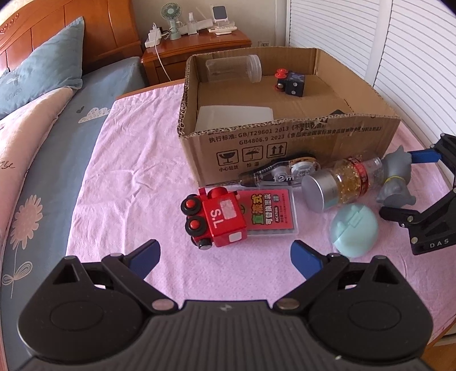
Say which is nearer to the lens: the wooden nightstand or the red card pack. The red card pack
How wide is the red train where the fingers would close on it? 1.9 in
